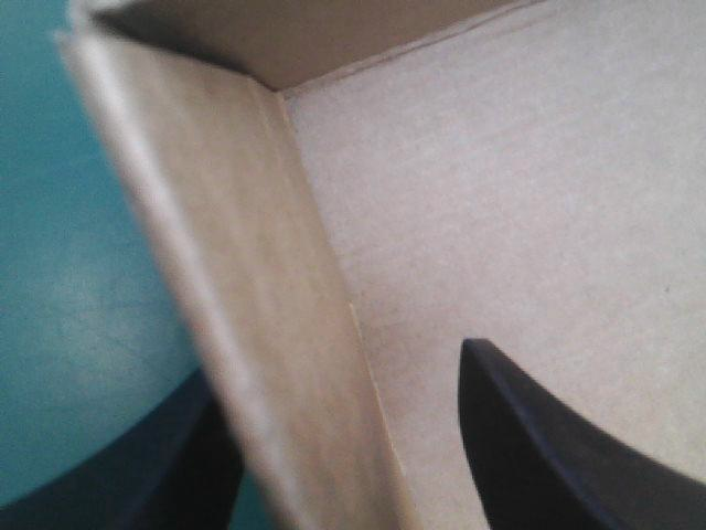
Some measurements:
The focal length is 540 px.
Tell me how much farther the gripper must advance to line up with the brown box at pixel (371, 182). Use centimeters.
Approx. 3.7 centimetres.
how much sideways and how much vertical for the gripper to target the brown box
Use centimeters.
0.5 centimetres right and 3.5 centimetres up.
